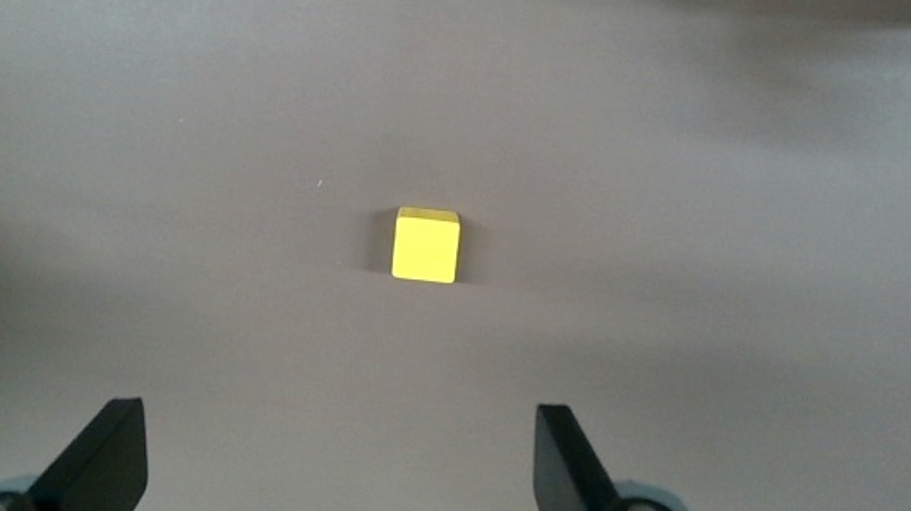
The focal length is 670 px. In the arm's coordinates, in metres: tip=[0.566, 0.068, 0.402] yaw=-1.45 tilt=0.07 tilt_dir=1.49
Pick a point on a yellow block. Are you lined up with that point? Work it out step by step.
Yellow block: at (426, 237)
Where the gripper would land: (407, 201)
Gap right in the image ≈ 0.016 m
Gap up in the image ≈ -0.022 m
Image right, in the arm's axes = (cos(yaw), sin(yaw)) = (cos(-1.45), sin(-1.45)) = (0.121, -0.993)
Image up, in the arm's axes = (-sin(yaw), cos(yaw)) = (0.993, 0.121)
Move = gap right * image right + gap up * image up = 0.016 * (0.121, -0.993) + (-0.022) * (0.993, 0.121) = (-0.020, -0.019) m
Goal = tip + move = (0.566, 0.068) + (-0.020, -0.019) = (0.546, 0.049) m
Length of the move = sqrt((-0.020)^2 + (-0.019)^2) = 0.028 m
Lined up (within 0.02 m)? 0.028 >= 0.02, so no
